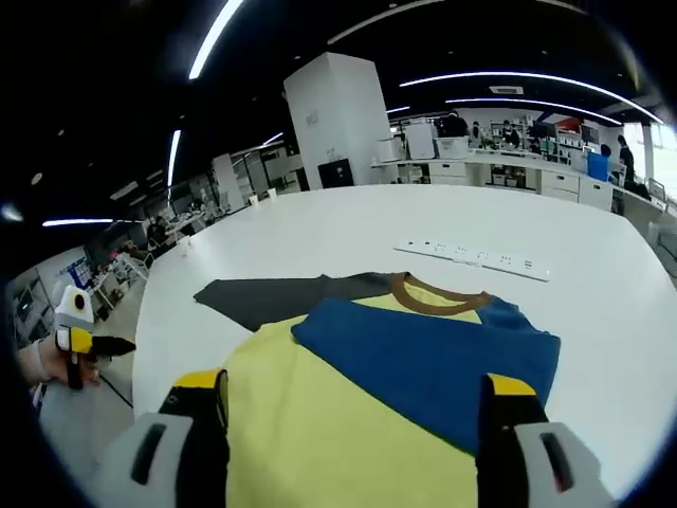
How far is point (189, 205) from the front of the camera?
4331mm

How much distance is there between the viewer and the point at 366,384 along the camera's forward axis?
186 millimetres

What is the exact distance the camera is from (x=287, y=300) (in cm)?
34.2

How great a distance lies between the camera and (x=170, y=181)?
383.5 cm

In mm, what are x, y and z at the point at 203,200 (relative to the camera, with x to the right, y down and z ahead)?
(-3693, -1759, 4547)

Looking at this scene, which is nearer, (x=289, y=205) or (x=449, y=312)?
(x=449, y=312)

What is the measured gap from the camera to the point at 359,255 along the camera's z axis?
0.43 meters

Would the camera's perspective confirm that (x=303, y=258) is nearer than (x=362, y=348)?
No

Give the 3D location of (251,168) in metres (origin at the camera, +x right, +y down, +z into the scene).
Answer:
(-2.590, -2.658, 4.999)

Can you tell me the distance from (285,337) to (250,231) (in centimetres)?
69.5

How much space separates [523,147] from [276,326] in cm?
577.9

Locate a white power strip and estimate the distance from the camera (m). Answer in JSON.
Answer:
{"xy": [473, 257], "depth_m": 0.332}

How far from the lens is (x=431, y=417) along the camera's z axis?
0.14m

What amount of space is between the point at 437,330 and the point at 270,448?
0.20 meters

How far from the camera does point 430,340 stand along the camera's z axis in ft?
0.70

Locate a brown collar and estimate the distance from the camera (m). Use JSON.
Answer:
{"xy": [432, 291], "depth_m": 0.280}

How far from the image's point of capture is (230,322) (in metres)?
0.32

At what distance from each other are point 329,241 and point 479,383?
0.44m

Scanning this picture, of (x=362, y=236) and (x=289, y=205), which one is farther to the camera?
(x=289, y=205)
